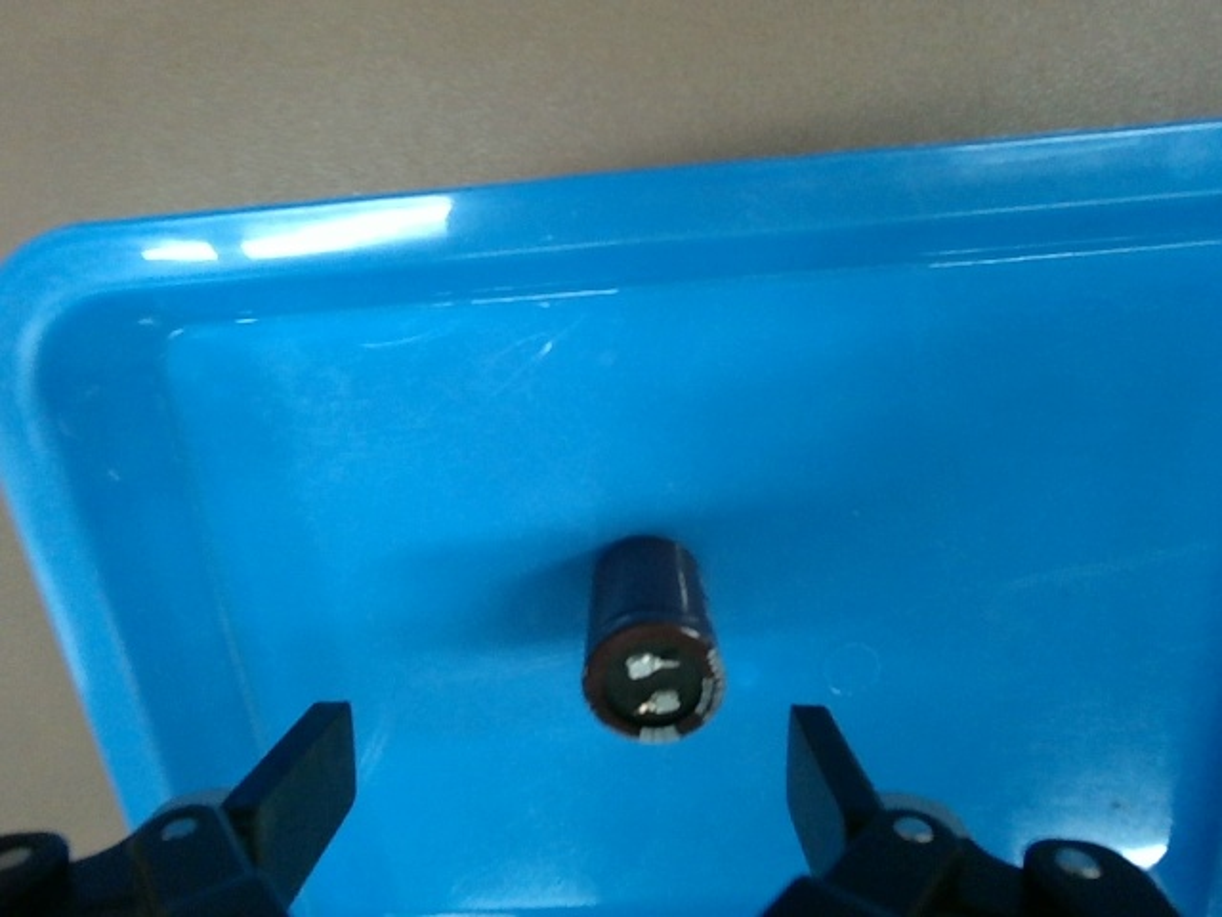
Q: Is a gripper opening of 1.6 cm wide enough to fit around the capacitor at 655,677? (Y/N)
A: N.
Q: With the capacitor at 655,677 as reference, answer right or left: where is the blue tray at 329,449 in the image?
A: left
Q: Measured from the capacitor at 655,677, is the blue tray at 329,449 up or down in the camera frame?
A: up
